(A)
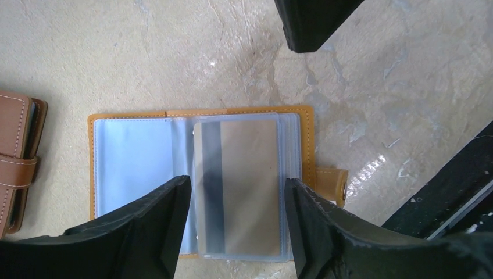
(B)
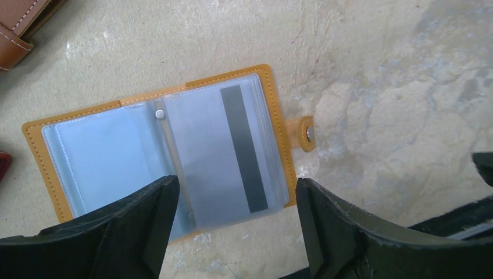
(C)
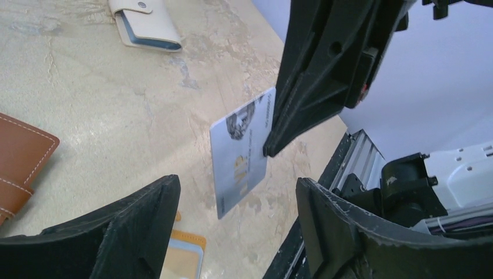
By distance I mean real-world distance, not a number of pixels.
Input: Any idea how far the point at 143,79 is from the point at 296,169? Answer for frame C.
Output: About 0.266 m apart.
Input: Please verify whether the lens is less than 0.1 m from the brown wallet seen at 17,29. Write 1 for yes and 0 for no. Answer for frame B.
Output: 0
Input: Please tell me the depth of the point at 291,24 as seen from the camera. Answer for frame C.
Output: The camera is 0.165 m from the point at 291,24.
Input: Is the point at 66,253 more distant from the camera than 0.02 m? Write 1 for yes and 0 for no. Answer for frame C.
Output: 1
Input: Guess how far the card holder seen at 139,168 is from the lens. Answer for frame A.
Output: Close to 0.174 m.
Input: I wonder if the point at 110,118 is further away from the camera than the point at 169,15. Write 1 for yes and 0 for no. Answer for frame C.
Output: 0
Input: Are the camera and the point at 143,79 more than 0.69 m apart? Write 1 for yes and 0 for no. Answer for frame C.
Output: 0
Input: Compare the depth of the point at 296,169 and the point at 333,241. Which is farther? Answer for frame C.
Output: The point at 296,169 lies farther out.
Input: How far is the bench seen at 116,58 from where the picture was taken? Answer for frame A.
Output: It's 0.185 m away.
